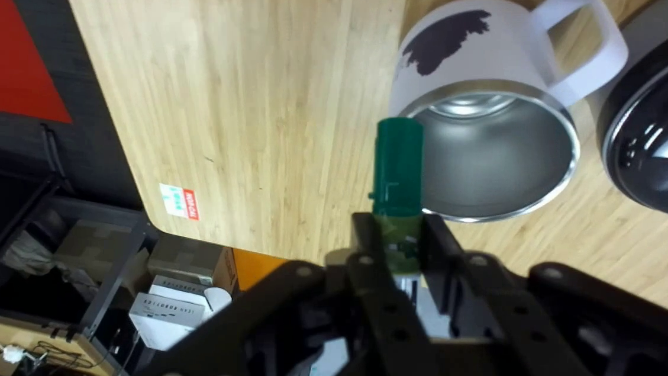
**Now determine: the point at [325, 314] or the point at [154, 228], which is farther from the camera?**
point at [154, 228]

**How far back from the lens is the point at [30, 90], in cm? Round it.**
161

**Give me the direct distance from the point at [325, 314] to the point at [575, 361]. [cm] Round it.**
6

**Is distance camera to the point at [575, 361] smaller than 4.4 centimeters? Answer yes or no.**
no

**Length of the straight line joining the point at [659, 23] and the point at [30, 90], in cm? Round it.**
193

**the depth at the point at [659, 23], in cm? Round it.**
22

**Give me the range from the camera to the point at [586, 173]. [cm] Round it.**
32

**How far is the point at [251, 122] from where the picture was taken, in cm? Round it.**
34

